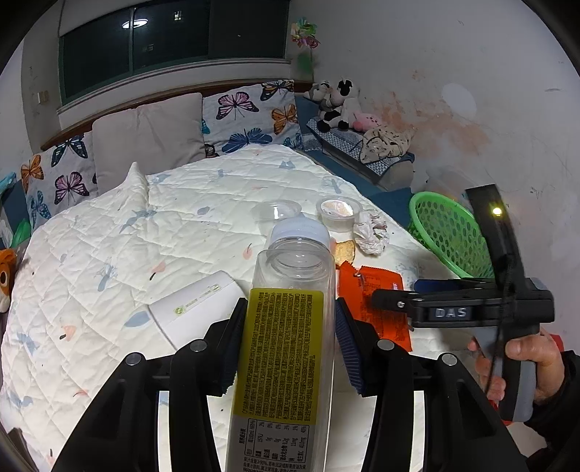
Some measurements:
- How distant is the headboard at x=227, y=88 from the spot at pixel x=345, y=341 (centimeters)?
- They're about 128.3 centimeters apart.
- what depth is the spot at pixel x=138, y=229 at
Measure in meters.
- Estimated at 0.303 meters.
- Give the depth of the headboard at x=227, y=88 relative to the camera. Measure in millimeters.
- Somewhere near 988 millimeters.
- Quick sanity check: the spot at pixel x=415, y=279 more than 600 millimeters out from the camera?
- No
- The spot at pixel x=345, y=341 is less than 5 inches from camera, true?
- Yes
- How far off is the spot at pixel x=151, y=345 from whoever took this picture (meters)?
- I'd say 0.186 meters.
